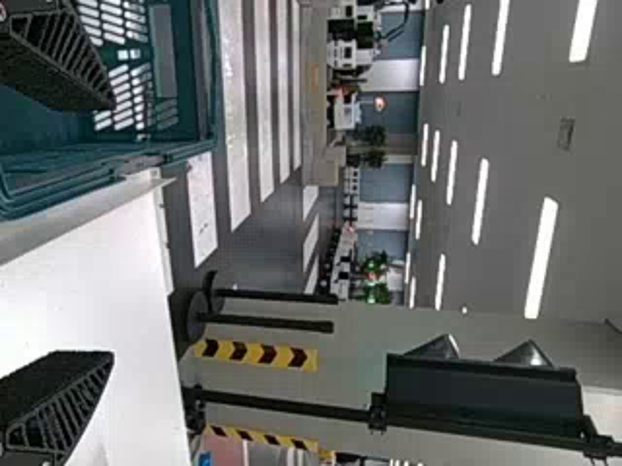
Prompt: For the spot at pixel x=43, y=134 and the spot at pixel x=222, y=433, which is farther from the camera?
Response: Probably the spot at pixel x=222, y=433.

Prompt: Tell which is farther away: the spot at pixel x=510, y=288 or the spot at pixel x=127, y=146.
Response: The spot at pixel x=510, y=288, by depth.

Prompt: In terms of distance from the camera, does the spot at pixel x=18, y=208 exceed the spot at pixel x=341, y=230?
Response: No.

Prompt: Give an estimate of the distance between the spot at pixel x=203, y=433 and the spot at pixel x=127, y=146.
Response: I get 2.90 metres.

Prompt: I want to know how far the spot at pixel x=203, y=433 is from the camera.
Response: The spot at pixel x=203, y=433 sits about 2.83 metres away.

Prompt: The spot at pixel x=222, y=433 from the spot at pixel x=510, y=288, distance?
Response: I'd say 3.62 metres.

